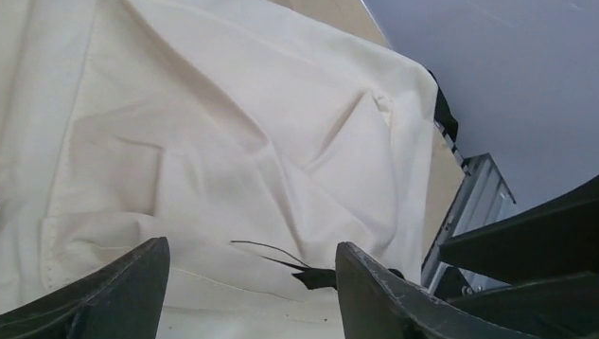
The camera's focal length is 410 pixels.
<question>Guess how far the point at (2, 203) is from the lens. I need it in centimetres.</question>
<answer>17.8 cm</answer>
<question>Measure how much further back the point at (538, 91) is relative to the point at (62, 276). I need it in centimetres.</question>
<answer>35.0 cm</answer>
<question>Of the two, the point at (414, 151) and the point at (212, 117), which is closest to the camera?</question>
<answer>The point at (212, 117)</answer>
<question>Compute the depth of the point at (539, 250) in camera coordinates. I need it in centimetres.</question>
<answer>19.9 cm</answer>
